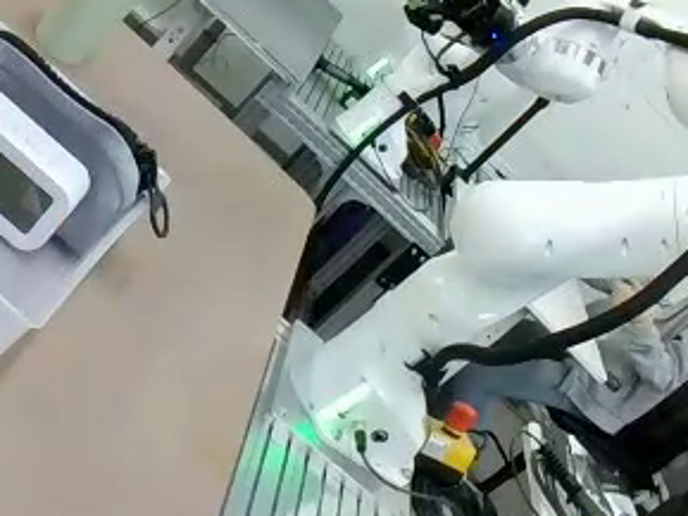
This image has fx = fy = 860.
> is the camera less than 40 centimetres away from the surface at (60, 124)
no
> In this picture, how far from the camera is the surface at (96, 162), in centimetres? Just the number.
64.3
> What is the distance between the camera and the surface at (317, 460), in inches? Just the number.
39.1
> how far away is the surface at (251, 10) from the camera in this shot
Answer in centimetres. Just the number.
196.6
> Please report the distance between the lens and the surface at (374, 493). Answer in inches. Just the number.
40.8
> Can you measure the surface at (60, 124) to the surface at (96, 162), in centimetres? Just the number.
4.1
